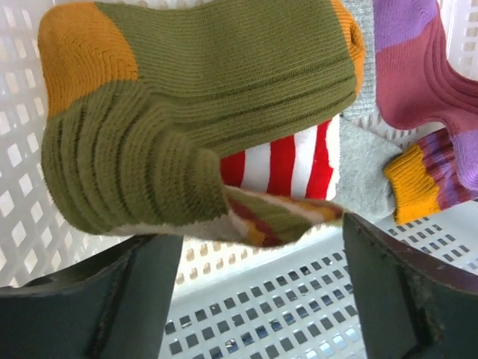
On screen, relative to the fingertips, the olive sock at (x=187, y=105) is higher.
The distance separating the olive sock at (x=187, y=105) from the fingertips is 6 cm.
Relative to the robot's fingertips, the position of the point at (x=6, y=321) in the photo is lower.
